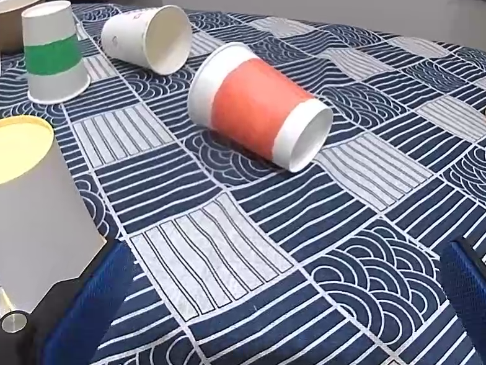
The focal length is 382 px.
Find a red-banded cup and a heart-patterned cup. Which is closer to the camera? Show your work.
Red-banded cup: pixel (260, 107), depth ≈ 25.8 cm
Heart-patterned cup: pixel (150, 38), depth ≈ 36.6 cm
Comparison: 25.8 < 36.6
Closer to the camera: red-banded cup
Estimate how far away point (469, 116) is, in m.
0.38
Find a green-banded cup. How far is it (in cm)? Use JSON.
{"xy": [54, 60], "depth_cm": 31.7}
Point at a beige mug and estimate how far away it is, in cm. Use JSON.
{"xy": [4, 19], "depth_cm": 38.9}
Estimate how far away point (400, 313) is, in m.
0.19
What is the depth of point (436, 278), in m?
0.21
